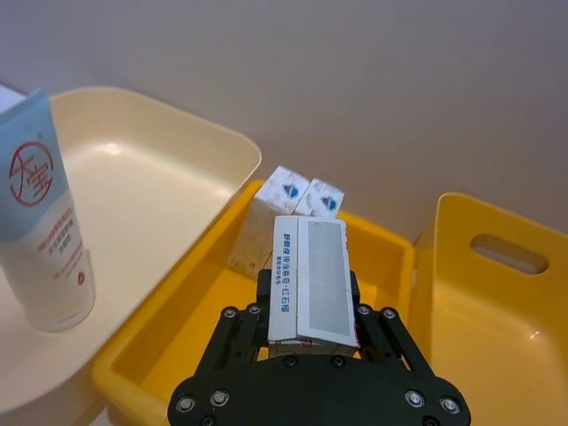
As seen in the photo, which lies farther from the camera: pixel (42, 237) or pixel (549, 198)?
pixel (549, 198)
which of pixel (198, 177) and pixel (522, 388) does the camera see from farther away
pixel (198, 177)
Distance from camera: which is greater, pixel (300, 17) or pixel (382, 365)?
pixel (300, 17)
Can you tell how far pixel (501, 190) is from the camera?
34.4 cm
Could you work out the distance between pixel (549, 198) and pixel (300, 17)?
29.4 cm
